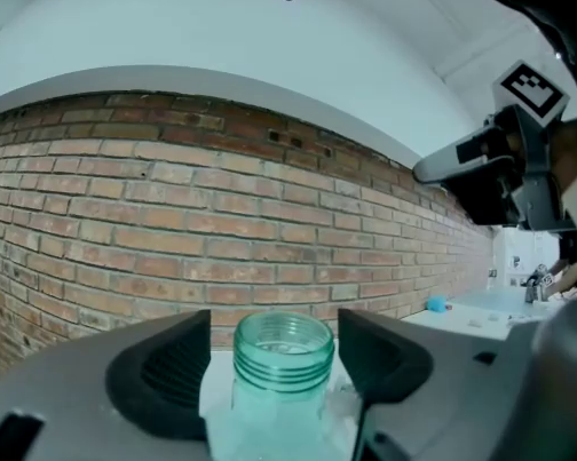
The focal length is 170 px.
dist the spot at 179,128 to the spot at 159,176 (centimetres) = 15
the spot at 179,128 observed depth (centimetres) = 39
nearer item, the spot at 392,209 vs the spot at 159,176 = spot at 159,176
